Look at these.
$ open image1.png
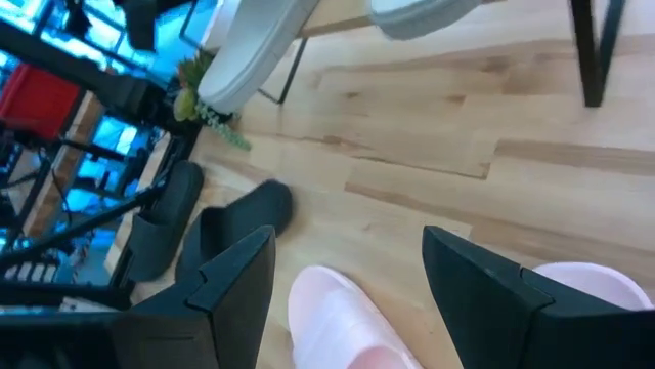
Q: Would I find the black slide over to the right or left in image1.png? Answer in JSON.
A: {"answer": "left"}
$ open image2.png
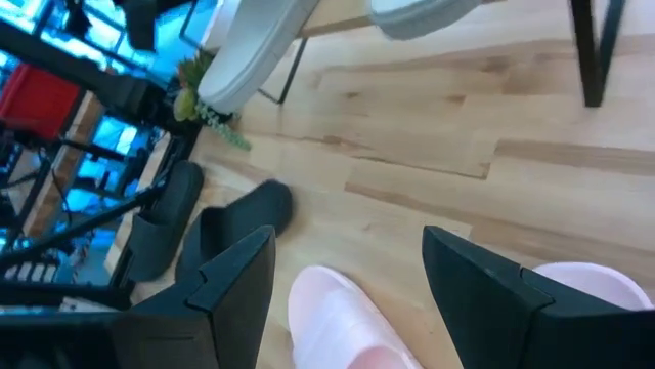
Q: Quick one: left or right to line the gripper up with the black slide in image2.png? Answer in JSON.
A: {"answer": "left"}
